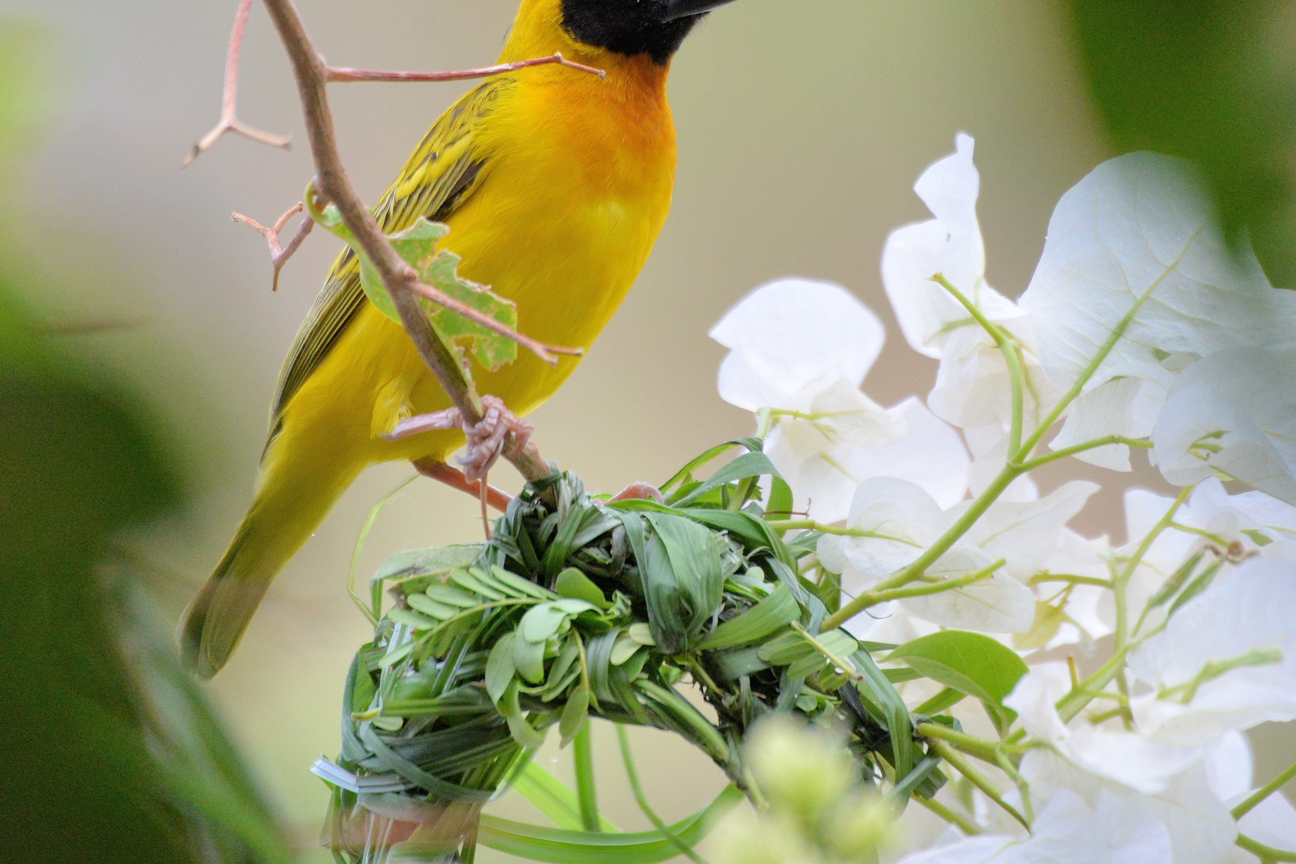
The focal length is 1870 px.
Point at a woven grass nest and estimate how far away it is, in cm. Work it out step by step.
Pixel: (590, 654)
Endpoints: (317, 766), (830, 584)
Apparent size = √((830 − 317)² + (766 − 584)²) = 544 px
True size ≈ 8.6 cm
Distance from the camera = focal length × true size ÷ apparent size = 1870 × 8.6 ÷ 544 = 29.6 cm
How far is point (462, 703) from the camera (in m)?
0.292
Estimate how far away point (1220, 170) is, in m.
0.194
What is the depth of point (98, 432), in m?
0.203
